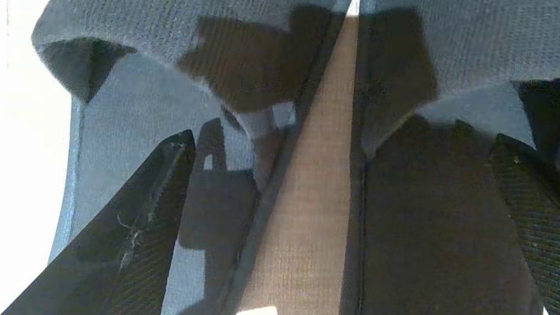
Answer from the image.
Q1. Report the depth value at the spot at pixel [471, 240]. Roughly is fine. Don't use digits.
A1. fourteen centimetres

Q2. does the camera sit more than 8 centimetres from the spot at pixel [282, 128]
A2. yes

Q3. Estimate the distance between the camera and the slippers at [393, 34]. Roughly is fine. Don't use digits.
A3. fourteen centimetres

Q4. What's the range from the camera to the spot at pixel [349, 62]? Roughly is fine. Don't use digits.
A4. sixteen centimetres

